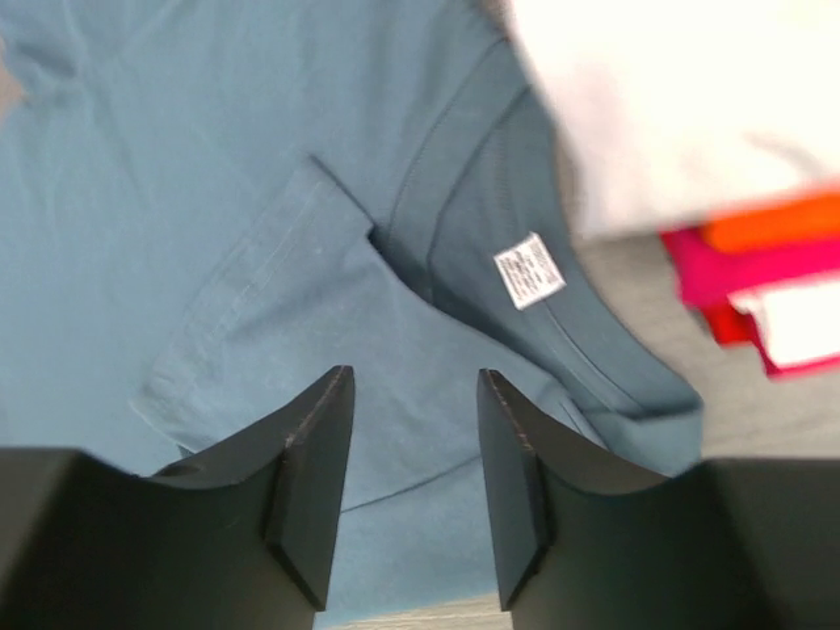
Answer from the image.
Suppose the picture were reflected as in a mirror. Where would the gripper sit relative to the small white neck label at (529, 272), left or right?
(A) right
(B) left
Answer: (A)
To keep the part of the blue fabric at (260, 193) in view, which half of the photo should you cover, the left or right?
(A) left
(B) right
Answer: (B)
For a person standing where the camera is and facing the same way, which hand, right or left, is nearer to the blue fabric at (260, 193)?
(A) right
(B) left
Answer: (B)
